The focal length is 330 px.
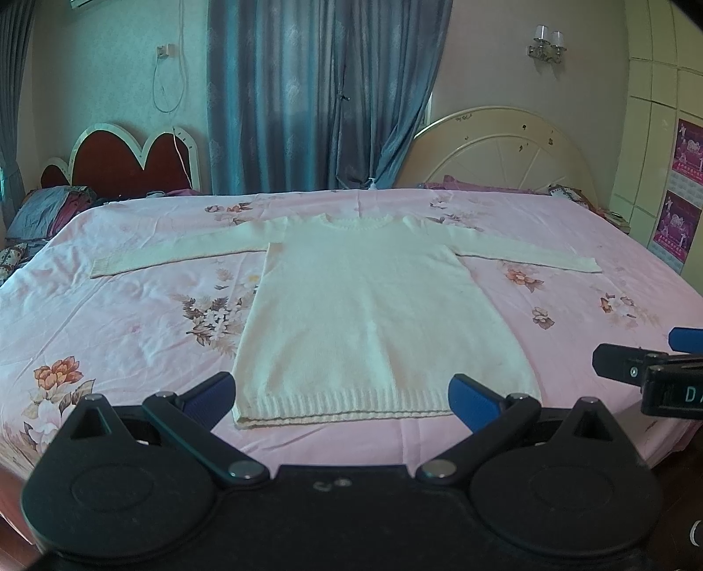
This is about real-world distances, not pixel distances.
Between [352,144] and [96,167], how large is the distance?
1785 mm

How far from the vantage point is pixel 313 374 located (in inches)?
14.29

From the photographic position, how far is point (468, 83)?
1678 mm

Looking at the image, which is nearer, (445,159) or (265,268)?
(265,268)

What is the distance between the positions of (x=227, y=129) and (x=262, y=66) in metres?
0.441

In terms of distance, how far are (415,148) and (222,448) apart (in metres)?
2.132

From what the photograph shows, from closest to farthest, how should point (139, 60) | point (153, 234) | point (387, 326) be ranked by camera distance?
point (387, 326), point (153, 234), point (139, 60)

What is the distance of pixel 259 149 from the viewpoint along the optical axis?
1.792 m

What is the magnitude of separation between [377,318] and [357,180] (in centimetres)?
171.1

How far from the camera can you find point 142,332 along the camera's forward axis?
408 millimetres

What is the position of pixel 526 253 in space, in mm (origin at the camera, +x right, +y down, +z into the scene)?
(415, -102, 657)

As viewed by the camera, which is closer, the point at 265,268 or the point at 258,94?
the point at 265,268

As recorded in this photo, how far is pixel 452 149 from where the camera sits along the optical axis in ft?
6.264

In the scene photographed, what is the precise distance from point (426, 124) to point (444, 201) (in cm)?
124.2

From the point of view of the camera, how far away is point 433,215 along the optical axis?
2.697 ft

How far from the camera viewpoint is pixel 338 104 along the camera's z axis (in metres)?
1.683

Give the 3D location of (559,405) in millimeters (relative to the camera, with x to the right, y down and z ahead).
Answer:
(260, 130, 317)

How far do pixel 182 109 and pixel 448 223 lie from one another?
1.827 m

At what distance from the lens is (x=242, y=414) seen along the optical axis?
12.16 inches

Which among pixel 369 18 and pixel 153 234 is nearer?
pixel 153 234

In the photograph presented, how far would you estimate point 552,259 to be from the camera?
2.079ft

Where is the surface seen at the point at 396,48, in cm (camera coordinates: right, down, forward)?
(31.4, -149.2, 152.2)

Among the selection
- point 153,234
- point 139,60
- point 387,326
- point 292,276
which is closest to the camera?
point 387,326
